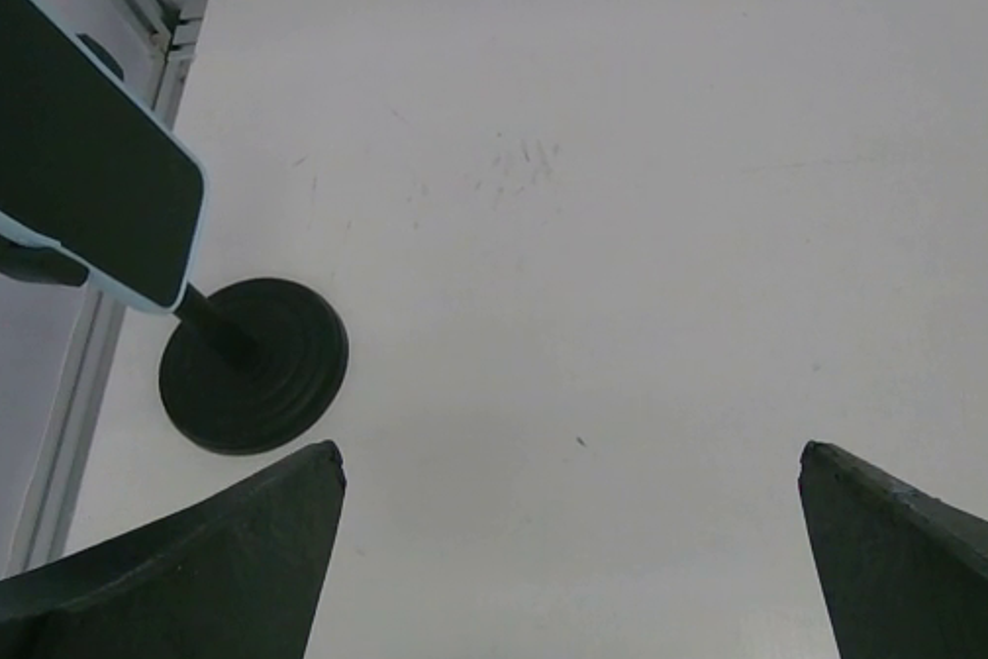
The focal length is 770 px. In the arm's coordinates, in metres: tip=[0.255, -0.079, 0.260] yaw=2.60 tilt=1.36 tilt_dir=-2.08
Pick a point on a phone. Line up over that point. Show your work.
Phone: pixel (57, 157)
Going straight down, the gripper lands at: (645, 642)
Gap right in the image ≈ -0.188 m
Gap up in the image ≈ 0.136 m
Image right, in the arm's axes = (cos(yaw), sin(yaw)) = (cos(2.60), sin(2.60)) = (-0.857, 0.516)
Image up, in the arm's axes = (-sin(yaw), cos(yaw)) = (-0.516, -0.857)
Move = gap right * image right + gap up * image up = -0.188 * (-0.857, 0.516) + 0.136 * (-0.516, -0.857) = (0.091, -0.214) m
Goal = tip + move = (0.255, -0.079) + (0.091, -0.214) = (0.346, -0.293) m
Length of the move = sqrt(0.091^2 + (-0.214)^2) = 0.233 m
Lined up to begin with (within 0.02 m)? 0.233 >= 0.02, so no
